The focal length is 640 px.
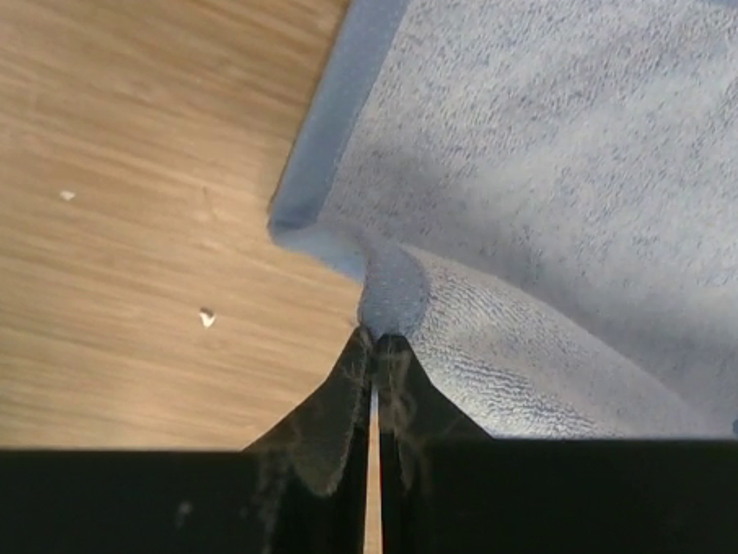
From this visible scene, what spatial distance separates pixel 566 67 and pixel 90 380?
0.202m

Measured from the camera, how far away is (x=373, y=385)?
10.9 centimetres

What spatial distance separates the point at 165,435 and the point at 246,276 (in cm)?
8.2

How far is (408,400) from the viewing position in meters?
0.100

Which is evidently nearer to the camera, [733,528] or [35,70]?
[733,528]

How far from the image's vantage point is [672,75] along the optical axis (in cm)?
21.2

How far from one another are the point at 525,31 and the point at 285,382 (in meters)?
0.155

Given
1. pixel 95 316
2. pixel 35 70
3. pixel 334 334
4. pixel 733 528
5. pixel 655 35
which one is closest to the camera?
pixel 733 528

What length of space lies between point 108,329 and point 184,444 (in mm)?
62

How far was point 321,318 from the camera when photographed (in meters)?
0.242

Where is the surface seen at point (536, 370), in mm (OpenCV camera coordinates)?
(50, 28, 189)

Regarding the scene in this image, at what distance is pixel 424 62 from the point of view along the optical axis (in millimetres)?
199

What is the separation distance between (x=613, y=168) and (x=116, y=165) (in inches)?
6.67

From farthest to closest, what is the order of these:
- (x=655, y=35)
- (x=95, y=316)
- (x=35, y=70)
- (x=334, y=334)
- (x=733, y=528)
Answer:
(x=334, y=334), (x=95, y=316), (x=655, y=35), (x=35, y=70), (x=733, y=528)

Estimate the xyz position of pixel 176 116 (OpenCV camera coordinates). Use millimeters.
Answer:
(-58, -49, 195)

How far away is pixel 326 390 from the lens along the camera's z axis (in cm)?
10.5

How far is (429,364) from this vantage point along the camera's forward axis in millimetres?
176

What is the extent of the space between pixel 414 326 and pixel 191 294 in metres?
0.095

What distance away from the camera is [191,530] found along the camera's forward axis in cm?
3.2

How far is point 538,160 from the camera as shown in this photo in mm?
222

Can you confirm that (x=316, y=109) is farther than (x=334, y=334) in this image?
No

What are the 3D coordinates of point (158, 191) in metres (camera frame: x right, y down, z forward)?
(-0.067, -0.027, 0.207)
